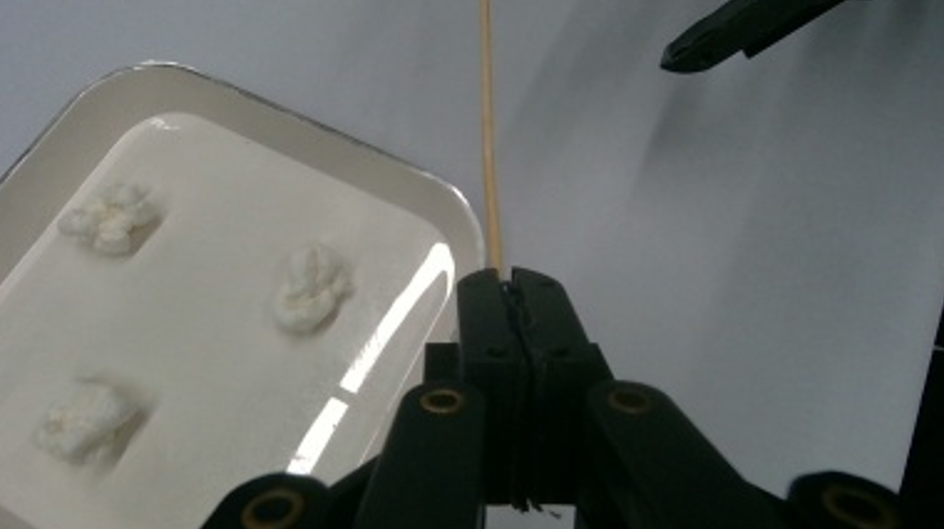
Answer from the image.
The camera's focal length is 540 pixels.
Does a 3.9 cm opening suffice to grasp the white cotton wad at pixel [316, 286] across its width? yes
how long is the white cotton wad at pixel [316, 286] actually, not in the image 2.8 cm
